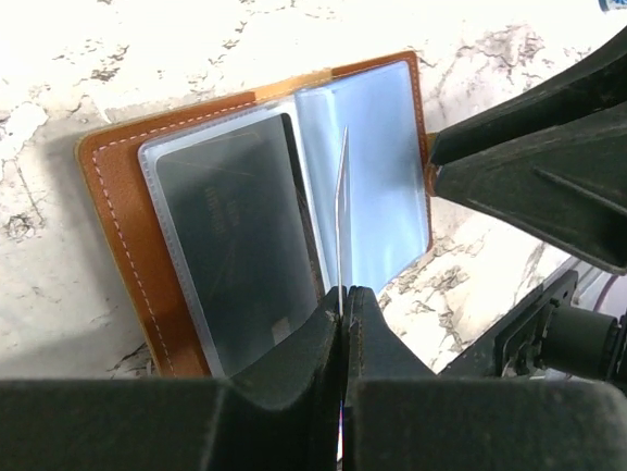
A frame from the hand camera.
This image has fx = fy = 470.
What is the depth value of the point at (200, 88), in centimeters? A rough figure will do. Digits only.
15
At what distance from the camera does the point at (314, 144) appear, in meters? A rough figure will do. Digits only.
0.17
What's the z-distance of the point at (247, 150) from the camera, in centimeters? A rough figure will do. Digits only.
15
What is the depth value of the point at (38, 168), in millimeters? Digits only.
123
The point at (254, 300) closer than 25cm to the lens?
Yes.
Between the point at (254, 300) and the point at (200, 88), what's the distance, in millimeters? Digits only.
70
